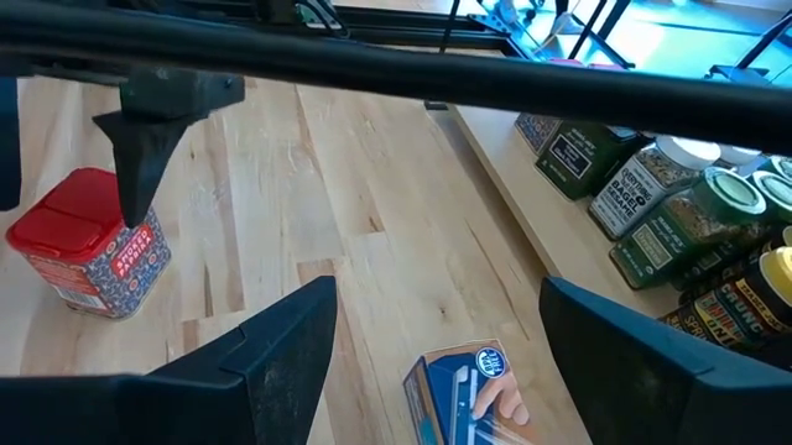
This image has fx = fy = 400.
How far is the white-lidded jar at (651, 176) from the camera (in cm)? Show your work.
True size ≈ 4.3 cm
Endpoints: (634, 153), (666, 195)
Size in the image = √((666 - 634)² + (195 - 153)²) = 53 px
Depth = focal length · true size / size in the image = 400 · 4.3 / 53 = 32.5 cm
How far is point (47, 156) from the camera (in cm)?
35.1
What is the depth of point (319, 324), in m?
0.09
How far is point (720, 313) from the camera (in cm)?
26.8
